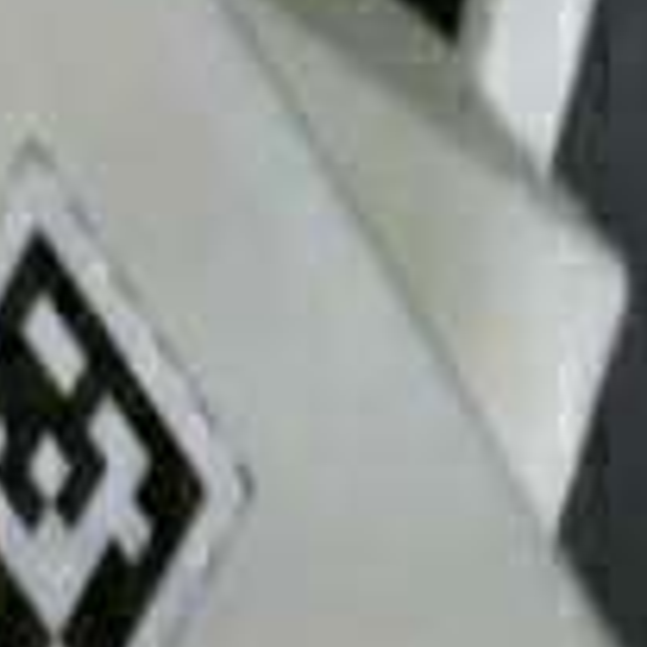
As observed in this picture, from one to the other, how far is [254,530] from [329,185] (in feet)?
0.06

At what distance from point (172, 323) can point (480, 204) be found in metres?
0.05

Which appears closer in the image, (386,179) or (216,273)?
(216,273)

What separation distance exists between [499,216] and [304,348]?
47mm

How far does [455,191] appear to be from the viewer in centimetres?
12.7

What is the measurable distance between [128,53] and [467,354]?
0.191 ft

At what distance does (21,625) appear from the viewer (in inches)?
3.52

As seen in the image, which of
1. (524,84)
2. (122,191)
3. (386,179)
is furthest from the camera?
(524,84)

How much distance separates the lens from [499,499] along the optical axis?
89 millimetres

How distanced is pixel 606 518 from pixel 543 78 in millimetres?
88

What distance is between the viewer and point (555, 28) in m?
0.23

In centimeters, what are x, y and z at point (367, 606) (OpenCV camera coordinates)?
(0.4, 1.4, 8.9)

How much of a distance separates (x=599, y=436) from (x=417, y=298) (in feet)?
0.56

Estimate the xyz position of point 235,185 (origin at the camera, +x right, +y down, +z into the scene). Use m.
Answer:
(-0.008, -0.007, 0.087)

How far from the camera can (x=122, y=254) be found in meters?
0.09

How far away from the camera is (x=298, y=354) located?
8.8 cm

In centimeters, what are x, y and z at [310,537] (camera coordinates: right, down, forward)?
(-0.1, 1.1, 8.9)

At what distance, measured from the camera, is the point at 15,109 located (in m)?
0.09

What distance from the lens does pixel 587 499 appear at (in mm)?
285

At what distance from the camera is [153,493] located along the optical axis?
8.8 cm

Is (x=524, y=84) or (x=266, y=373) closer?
(x=266, y=373)

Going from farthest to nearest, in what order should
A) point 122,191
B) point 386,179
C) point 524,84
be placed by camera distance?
1. point 524,84
2. point 386,179
3. point 122,191

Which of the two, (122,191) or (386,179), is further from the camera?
(386,179)
